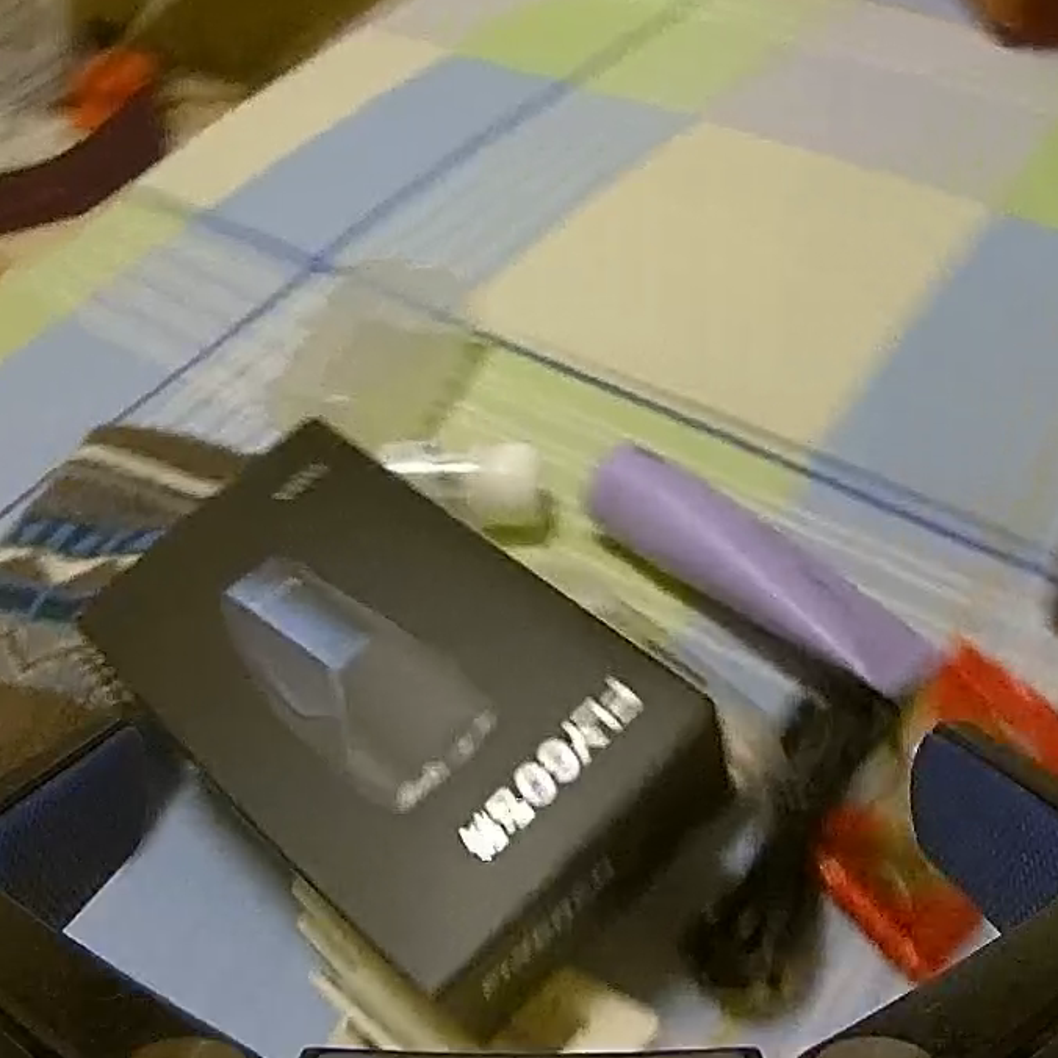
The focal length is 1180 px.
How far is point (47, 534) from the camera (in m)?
0.340
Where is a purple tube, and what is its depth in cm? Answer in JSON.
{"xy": [675, 521], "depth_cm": 33.2}
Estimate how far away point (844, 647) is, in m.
0.300
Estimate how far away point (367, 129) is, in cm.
54.8
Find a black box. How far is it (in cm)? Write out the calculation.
Position in the image: (449, 747)
Edge pixels: (268, 842), (535, 575)
Size in pixels = sqrt((535 - 268)**2 + (842 - 575)**2) = 378 px
Real size ~ 7.7 cm
Depth = focal length * real size / size in pixels = 1180 * 7.7 / 378 = 24.0 cm
